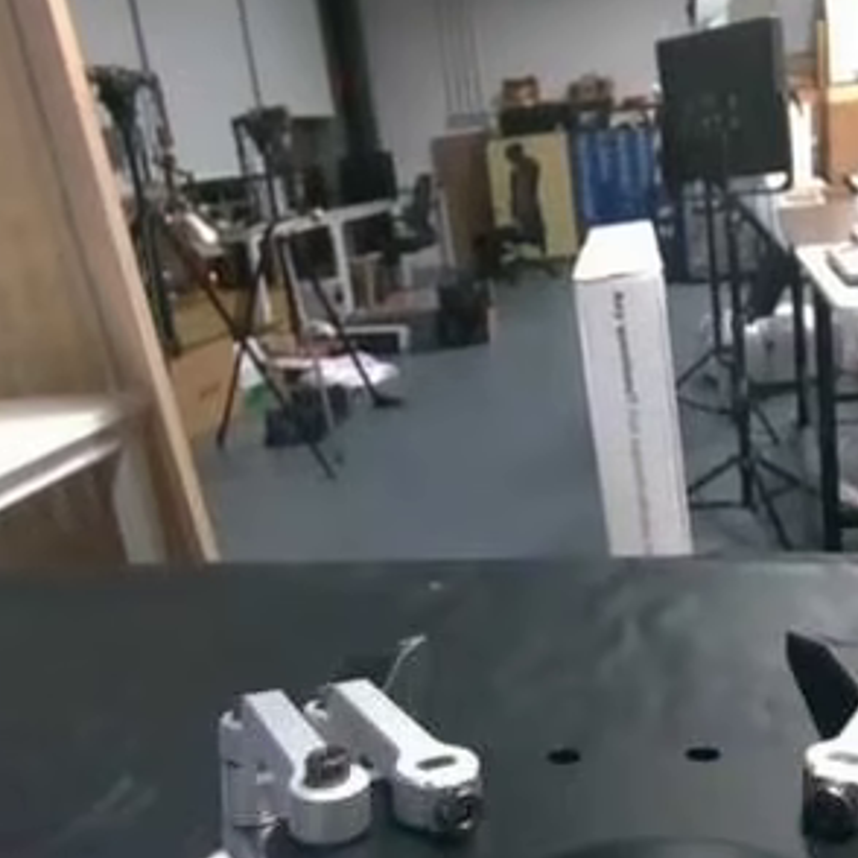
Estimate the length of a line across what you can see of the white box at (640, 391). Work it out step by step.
Real size ≈ 10.5 cm
Edges: (590, 398), (671, 387)
Size in pixels = √((671 − 590)² + (398 − 387)²) = 82 px
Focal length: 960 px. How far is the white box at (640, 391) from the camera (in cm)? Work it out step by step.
Depth = focal length × real size / size in pixels = 960 × 10.5 / 82 = 122.9 cm
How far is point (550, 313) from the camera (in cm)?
595.4
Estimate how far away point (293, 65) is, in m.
7.15
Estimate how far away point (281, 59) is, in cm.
701.9
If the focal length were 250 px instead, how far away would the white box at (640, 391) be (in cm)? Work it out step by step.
Depth = focal length × real size / size in pixels = 250 × 10.5 / 82 = 32.0 cm
